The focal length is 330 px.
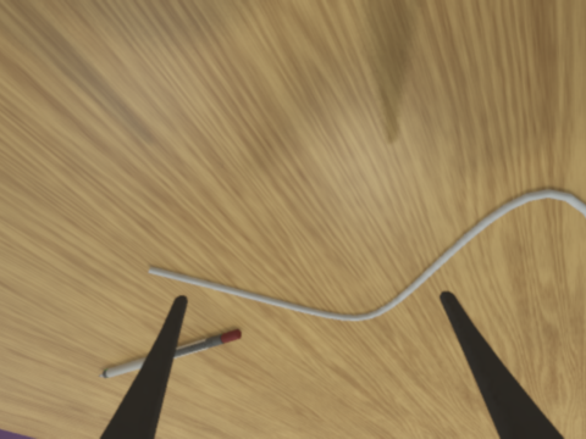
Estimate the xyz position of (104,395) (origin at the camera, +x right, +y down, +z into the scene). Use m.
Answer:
(-0.188, 0.176, 0.327)

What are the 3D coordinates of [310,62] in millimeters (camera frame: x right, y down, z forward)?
(6, -55, 119)

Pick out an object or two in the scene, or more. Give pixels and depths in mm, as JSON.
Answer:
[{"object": "pen", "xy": [180, 351], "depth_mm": 253}]

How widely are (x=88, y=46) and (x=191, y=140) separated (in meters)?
0.046

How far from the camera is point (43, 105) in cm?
12.6

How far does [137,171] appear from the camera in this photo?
0.485 ft

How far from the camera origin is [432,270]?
0.194 m

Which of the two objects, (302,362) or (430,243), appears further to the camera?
(302,362)

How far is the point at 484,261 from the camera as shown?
19.4 cm

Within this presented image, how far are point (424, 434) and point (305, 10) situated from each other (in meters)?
0.483

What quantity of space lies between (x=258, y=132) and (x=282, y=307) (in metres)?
0.130

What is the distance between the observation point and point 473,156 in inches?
5.77

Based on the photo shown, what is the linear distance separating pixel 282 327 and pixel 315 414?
187 millimetres

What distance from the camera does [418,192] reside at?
15.9 cm

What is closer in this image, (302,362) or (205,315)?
(205,315)

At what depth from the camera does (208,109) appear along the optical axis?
12.9 cm

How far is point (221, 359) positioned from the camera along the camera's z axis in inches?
10.82
